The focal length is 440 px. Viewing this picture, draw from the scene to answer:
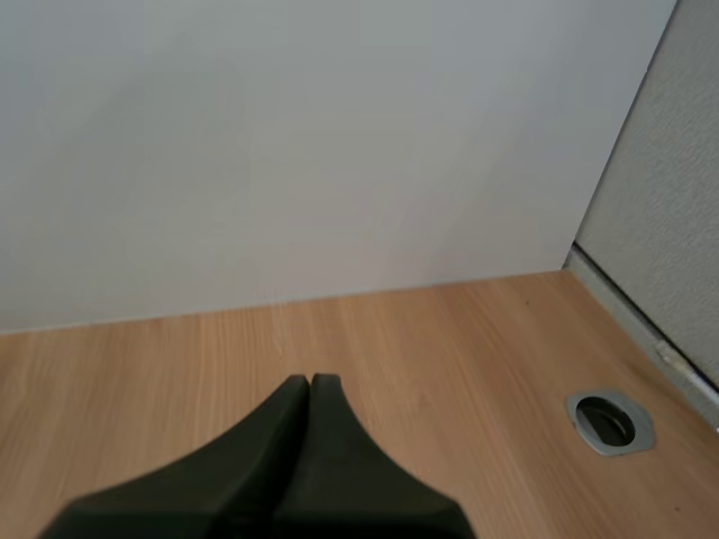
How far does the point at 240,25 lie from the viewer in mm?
336

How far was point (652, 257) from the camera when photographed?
475 millimetres

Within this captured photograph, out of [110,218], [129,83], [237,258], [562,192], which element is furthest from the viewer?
[562,192]

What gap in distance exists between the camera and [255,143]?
1.308ft

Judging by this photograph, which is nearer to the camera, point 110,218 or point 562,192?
point 110,218

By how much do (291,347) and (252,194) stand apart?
17.0cm

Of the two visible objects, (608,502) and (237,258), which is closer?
(608,502)

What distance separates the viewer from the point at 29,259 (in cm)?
42.5

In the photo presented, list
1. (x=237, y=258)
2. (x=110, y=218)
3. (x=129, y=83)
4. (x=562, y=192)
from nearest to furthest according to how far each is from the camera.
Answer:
(x=129, y=83), (x=110, y=218), (x=237, y=258), (x=562, y=192)

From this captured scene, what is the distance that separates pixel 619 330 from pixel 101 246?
585 millimetres

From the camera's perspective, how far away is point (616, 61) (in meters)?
0.430

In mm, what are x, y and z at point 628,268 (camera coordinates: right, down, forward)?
(314, -6, 509)

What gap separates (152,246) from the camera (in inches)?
17.47

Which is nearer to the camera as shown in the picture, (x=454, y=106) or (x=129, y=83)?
(x=129, y=83)

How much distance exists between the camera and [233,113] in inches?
14.85

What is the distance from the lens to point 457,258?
553 mm

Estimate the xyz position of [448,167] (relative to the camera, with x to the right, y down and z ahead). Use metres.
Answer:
(0.092, -0.114, 0.465)

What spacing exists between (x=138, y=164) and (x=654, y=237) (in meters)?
0.527

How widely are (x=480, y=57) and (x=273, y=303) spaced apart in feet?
1.137

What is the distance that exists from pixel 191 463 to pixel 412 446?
0.367m

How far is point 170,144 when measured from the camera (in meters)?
0.381

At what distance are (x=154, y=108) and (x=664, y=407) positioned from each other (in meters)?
0.562

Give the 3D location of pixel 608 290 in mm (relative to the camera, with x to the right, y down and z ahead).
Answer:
(308, 20, 541)
